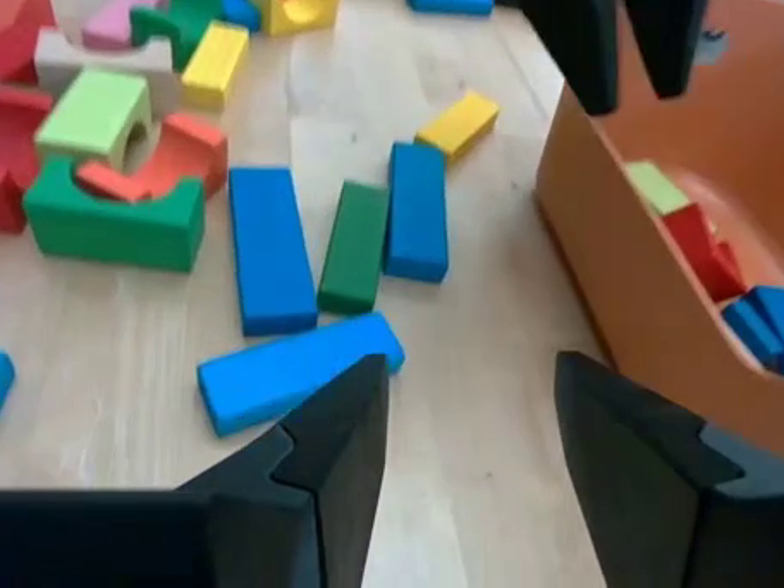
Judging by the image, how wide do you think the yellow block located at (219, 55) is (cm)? around 2.7 cm
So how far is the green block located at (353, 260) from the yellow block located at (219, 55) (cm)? around 16.5 cm
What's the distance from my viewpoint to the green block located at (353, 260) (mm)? around 244 mm
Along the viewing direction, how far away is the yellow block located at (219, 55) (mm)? around 318 mm
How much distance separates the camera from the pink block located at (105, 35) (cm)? around 30.7 cm
